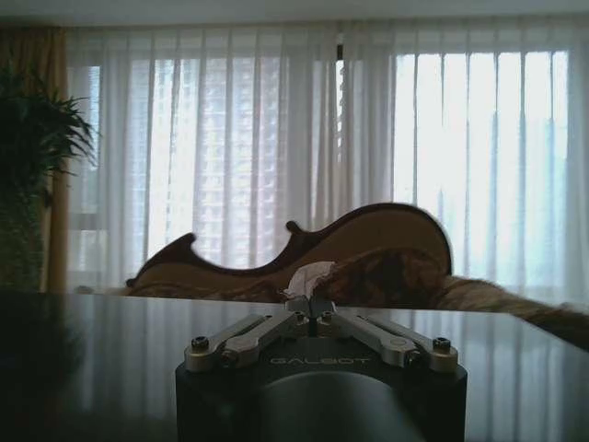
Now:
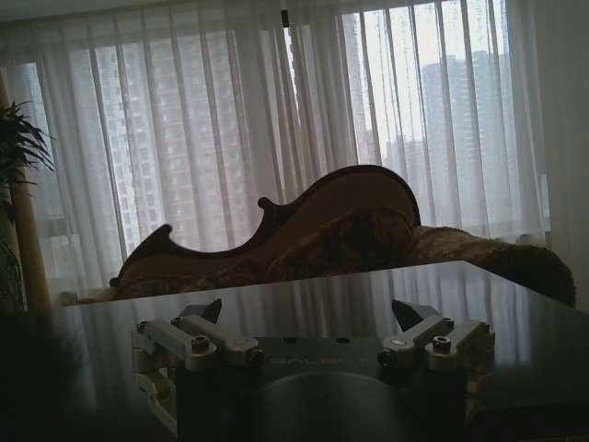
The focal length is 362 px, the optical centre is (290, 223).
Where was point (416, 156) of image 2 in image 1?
[455, 203]
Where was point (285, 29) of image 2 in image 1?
[338, 64]
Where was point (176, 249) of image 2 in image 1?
[195, 259]
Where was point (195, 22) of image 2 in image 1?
[253, 46]
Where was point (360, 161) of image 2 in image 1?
[395, 199]
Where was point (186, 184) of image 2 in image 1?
[218, 202]
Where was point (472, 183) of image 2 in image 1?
[512, 240]
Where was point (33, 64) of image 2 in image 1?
[97, 68]
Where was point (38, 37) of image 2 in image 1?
[107, 44]
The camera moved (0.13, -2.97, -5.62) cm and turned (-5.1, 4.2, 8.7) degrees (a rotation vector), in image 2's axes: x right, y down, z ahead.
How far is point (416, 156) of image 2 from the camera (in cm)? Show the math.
Match in image 1: (455, 203)
Lens distortion: small
With the camera's turn undone = (455, 203) rotated by (5.1, -4.2, -8.7) degrees = (419, 149)
Shift in y = 149 − 156 = -7 px, too small to triangulate
Depth ≈ 251.1 cm
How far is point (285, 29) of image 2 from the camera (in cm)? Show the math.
Match in image 1: (338, 64)
Lens distortion: small
With the camera's turn undone = (338, 64) rotated by (5.1, -4.2, -8.7) degrees = (285, 21)
Shift in y = 21 − 29 = -8 px, too small to triangulate
Depth ≈ 247.2 cm
